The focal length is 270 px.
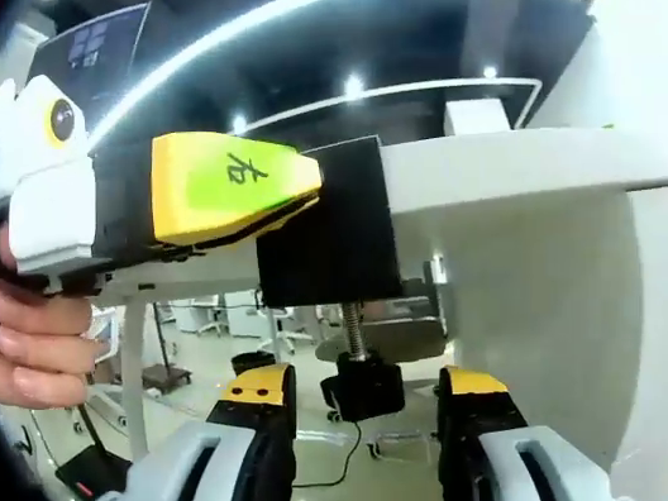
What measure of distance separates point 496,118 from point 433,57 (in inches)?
44.70

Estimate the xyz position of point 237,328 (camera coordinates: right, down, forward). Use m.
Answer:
(-1.189, 0.936, 3.001)

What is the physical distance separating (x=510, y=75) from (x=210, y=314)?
203.01 inches

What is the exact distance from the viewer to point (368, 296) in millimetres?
82

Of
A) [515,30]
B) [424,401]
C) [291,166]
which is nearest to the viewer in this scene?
[291,166]

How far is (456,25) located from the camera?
1.779 m

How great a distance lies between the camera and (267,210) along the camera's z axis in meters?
0.067

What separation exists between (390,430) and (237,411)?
1.093 m

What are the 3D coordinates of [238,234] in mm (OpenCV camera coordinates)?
(-29, -5, 77)

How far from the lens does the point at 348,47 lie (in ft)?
7.252

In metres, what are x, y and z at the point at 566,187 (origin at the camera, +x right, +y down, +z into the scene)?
(0.079, -0.021, 0.064)

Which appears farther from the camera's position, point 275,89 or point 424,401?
point 275,89

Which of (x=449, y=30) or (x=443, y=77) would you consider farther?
(x=443, y=77)

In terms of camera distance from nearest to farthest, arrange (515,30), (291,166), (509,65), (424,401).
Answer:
(291,166), (424,401), (515,30), (509,65)

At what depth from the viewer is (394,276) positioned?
0.261 ft

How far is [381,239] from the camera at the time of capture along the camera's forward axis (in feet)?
0.264

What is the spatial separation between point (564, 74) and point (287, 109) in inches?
140.26

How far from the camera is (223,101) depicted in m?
2.821

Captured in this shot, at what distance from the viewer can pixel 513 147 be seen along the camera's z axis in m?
0.071

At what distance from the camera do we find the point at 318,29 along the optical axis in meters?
1.945

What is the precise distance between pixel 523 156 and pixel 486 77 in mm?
3623

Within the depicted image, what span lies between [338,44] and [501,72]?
6.916 ft
